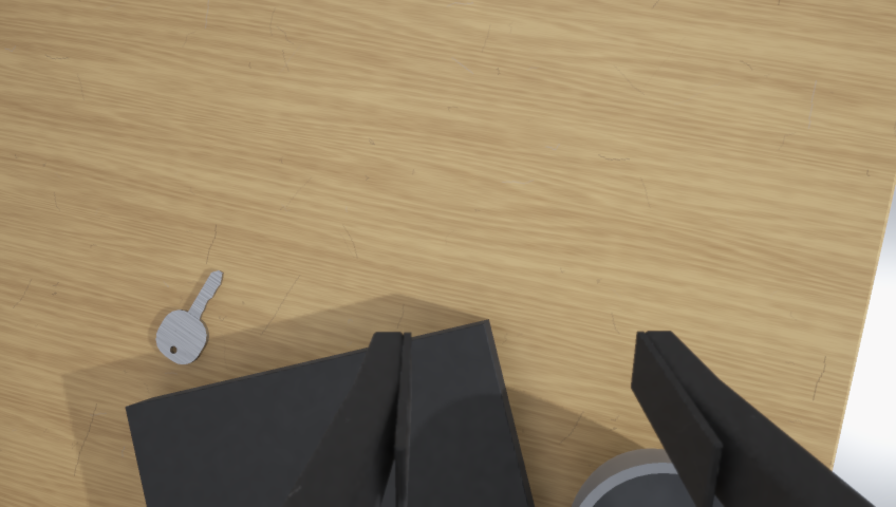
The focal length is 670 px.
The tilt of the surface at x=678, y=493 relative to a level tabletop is 0 deg.
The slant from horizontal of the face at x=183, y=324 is 0 deg.
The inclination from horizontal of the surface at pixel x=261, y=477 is 0 deg.
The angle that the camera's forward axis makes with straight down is 9 deg.
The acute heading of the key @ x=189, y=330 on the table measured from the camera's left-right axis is 58 deg.
